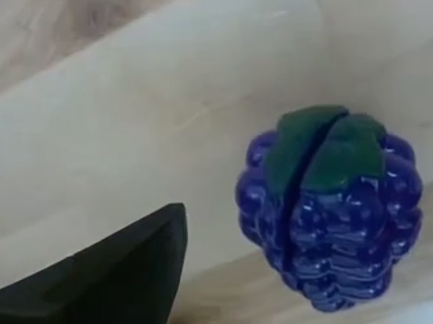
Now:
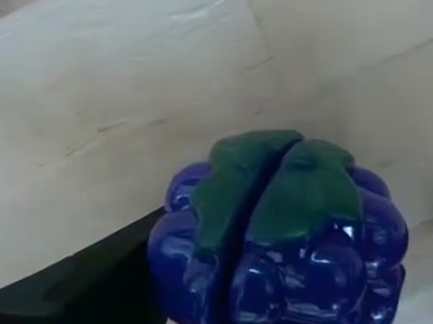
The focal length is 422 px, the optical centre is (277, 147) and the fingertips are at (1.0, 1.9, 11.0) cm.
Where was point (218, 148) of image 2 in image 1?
[283, 121]
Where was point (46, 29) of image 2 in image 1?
[166, 28]
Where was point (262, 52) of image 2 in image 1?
[326, 43]
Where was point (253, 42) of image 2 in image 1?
[320, 35]
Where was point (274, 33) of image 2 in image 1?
[336, 27]
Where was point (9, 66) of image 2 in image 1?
[138, 57]
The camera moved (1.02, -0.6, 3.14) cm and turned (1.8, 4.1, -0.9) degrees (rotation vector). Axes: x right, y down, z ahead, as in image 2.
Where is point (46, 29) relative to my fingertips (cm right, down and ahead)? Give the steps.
In image 1: (166, 28)
Lens distortion: small
With the camera's turn undone = (166, 28) rotated by (-1.8, -4.1, 0.9) degrees = (136, 38)
Disparity in x = 136 − 46 = 90 px
Pixels from centre = 136 − 277 = -141 px
Depth = (focal length × move right − pixels from centre × move ahead) ÷ disparity = (422 × 1.02 − (-141) × 3.14) ÷ 90 = (430.44 − (-442.74)) ÷ 90 = 873.18 ÷ 90 = 9.7 cm
Right of the camera = (x − centre x) × depth ÷ focal length = (46 − 277) × 9.7 ÷ 422 = -5.3 cm
Down from the camera = (y − centre y) × depth ÷ focal length = (29 − 147) × 9.7 ÷ 422 = -2.7 cm
From the fingertips = (right, down, depth) − fingertips = (-5.3, -2.7, 9.7) − (1.0, 1.9, 11.0) = (-6.3, -4.6, -1.3) cm
If I closed now, would that point be between the fingertips? no
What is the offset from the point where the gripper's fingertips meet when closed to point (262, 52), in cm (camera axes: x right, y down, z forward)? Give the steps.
In image 1: (326, 43)
Lens distortion: small
With the camera's turn undone = (326, 43) rotated by (-1.8, -4.1, 0.9) degrees = (297, 58)
Disparity in x = 297 − 262 = 35 px
Pixels from centre = 297 − 277 = 20 px
Depth = (focal length × move right − pixels from centre × move ahead) ÷ disparity = (422 × 1.02 − 20 × 3.14) ÷ 35 = (430.44 − 62.8) ÷ 35 = 367.64 ÷ 35 = 10.5 cm
Right of the camera = (x − centre x) × depth ÷ focal length = (262 − 277) × 10.5 ÷ 422 = -0.4 cm
Down from the camera = (y − centre y) × depth ÷ focal length = (52 − 147) × 10.5 ÷ 422 = -2.4 cm
From the fingertips = (right, down, depth) − fingertips = (-0.4, -2.4, 10.5) − (1.0, 1.9, 11.0) = (-1.4, -4.3, -0.5) cm
If I closed now, would that point be between the fingertips? no
